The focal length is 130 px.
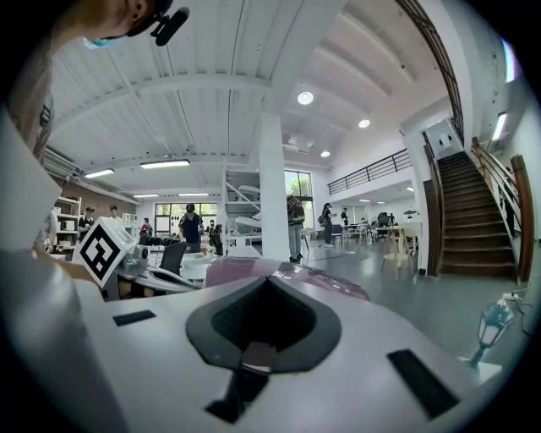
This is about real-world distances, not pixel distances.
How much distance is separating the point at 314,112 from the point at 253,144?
451.7 centimetres

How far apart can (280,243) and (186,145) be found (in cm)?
282.4

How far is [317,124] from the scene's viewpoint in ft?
17.95

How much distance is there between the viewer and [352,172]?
6254 millimetres

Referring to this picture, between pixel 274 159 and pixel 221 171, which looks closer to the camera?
pixel 274 159

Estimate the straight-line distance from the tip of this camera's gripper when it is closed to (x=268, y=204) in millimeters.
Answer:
1318

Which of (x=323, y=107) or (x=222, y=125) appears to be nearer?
(x=222, y=125)

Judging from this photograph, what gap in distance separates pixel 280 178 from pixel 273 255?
0.88 metres

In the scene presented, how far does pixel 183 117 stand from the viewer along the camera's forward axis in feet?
5.14

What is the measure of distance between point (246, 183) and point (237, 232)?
892mm

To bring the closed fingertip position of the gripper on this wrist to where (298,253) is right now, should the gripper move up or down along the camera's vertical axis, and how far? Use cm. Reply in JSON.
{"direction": "down", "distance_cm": 91.5}

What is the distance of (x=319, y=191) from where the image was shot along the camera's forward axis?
7.78 meters

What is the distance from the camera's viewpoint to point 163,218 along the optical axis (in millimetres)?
4697

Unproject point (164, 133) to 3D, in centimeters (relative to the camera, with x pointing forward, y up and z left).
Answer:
(179.1, 156.2, 202.1)

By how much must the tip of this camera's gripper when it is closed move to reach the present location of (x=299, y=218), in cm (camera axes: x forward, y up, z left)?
(281.5, -4.0, -69.8)

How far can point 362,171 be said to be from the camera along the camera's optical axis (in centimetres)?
572.8

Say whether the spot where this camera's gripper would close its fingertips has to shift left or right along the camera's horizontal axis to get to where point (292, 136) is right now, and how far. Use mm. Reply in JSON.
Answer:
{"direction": "right", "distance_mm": 1162}

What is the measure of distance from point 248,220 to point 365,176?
22.343ft

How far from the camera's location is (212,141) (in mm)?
2347

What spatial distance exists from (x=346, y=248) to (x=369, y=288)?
9.704 ft

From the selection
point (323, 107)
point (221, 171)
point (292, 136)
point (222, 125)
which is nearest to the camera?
point (222, 125)

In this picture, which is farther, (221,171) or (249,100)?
(221,171)

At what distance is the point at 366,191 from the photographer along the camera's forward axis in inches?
217.42

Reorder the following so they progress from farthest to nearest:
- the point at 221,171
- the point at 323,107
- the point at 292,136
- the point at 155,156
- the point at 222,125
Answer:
the point at 292,136
the point at 323,107
the point at 221,171
the point at 155,156
the point at 222,125

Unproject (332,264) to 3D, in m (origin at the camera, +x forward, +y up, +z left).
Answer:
(2.544, -1.091, -1.376)

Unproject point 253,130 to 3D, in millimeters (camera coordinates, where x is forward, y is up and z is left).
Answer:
(2181, 1604, 319)

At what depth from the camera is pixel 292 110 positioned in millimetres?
4561
